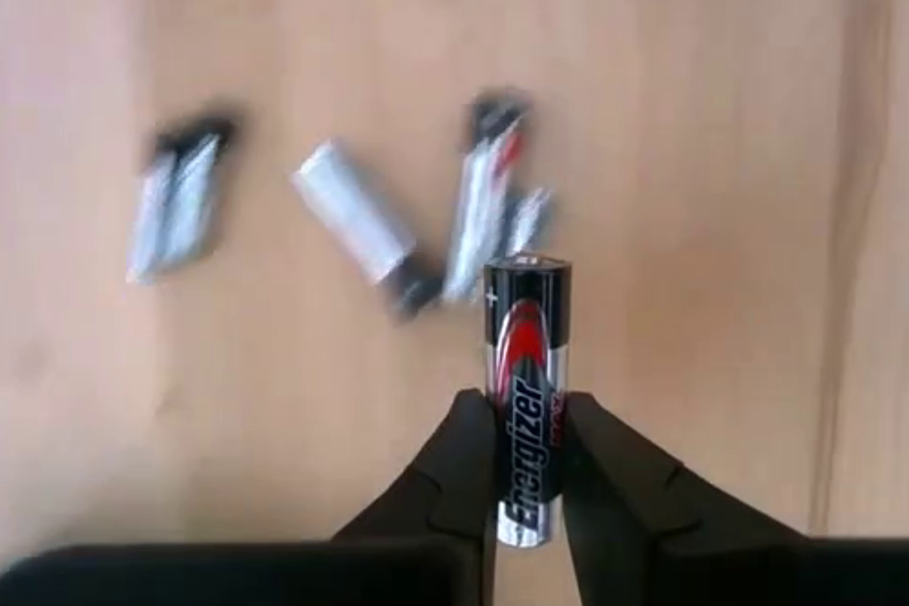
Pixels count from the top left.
Query: Put a dot at the midpoint of the thin dark battery at (526, 278) and the silvery battery at (344, 203): is the thin dark battery at (526, 278) to the dot's left or right?
Result: right
Query: If the wrist camera were rolled a full turn about its viewing axis before the shot, which side of the thin dark battery at (526, 278) would the silvery battery at (344, 203) appear on, left or right?
Result: left
